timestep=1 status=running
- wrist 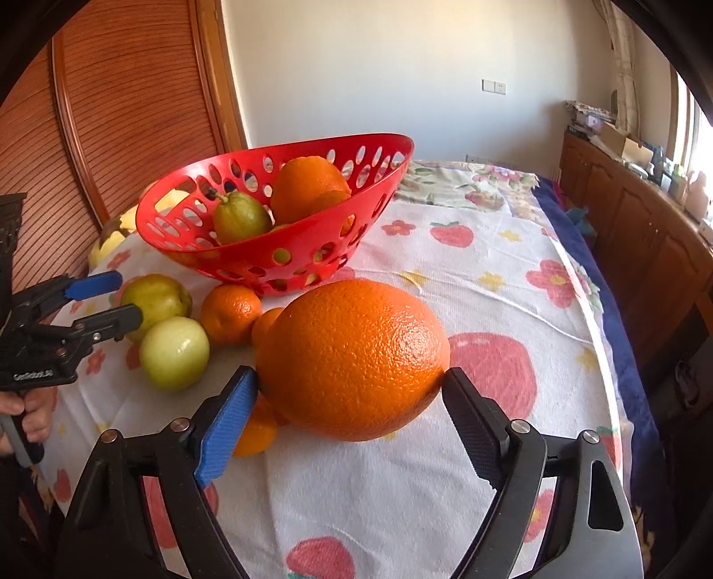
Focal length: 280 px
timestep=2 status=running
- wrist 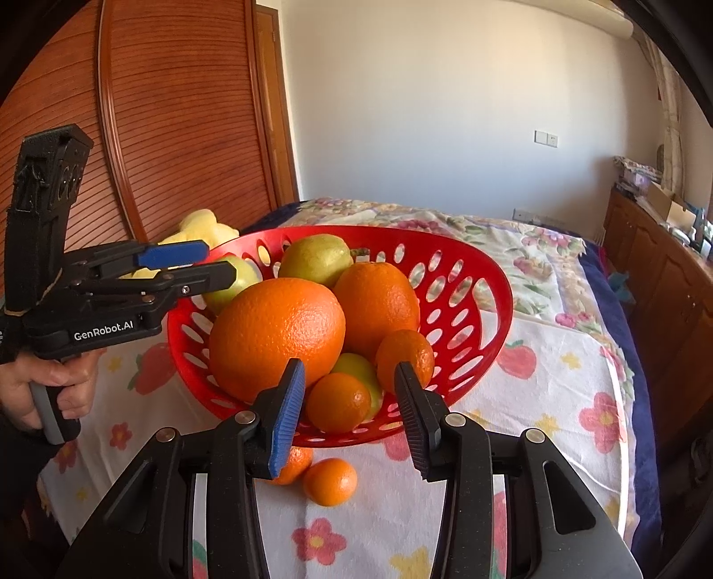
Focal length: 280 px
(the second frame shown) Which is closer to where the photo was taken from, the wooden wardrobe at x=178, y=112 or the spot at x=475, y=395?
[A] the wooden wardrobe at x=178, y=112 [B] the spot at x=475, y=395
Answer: [B] the spot at x=475, y=395
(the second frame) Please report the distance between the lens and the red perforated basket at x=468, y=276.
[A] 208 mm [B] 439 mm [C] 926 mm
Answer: [A] 208 mm
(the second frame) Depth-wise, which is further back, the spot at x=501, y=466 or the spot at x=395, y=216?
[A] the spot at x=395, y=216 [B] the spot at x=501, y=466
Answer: [A] the spot at x=395, y=216
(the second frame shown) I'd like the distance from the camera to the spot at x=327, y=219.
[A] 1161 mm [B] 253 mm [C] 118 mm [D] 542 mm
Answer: [A] 1161 mm
